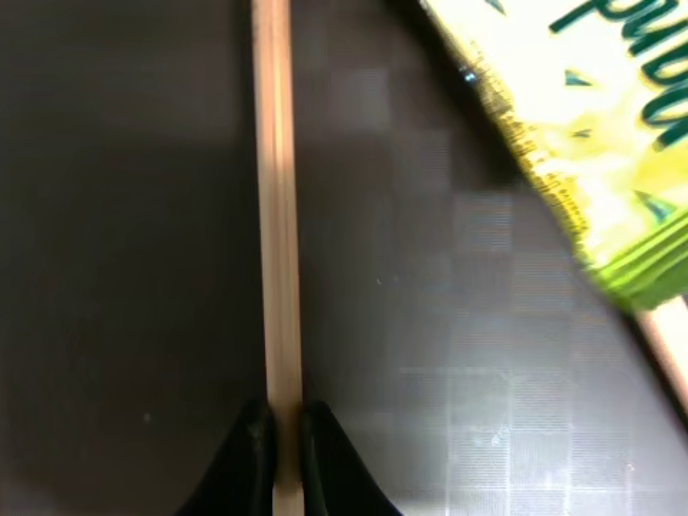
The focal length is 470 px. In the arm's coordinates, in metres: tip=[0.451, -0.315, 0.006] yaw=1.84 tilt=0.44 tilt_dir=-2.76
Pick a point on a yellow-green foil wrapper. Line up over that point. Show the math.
Yellow-green foil wrapper: at (608, 76)
Going straight down, the gripper lands at: (283, 423)
Error right in the picture ≈ 0.052 m
Error up in the picture ≈ 0.064 m
Picture right, in the arm's axes = (cos(yaw), sin(yaw)) = (cos(1.84), sin(1.84)) = (-0.266, 0.964)
Picture up, in the arm's axes = (-sin(yaw), cos(yaw)) = (-0.964, -0.266)
Move = error right × picture right + error up × picture up = 0.052 × (-0.266, 0.964) + 0.064 × (-0.964, -0.266) = (-0.076, 0.033) m
New position = tip + move = (0.451, -0.315) + (-0.076, 0.033) = (0.375, -0.282) m
Distance to move = √((-0.076)² + 0.033²) = 0.083 m
Lined up before moving (within 0.02 m)? 0.083 ≥ 0.02, so no
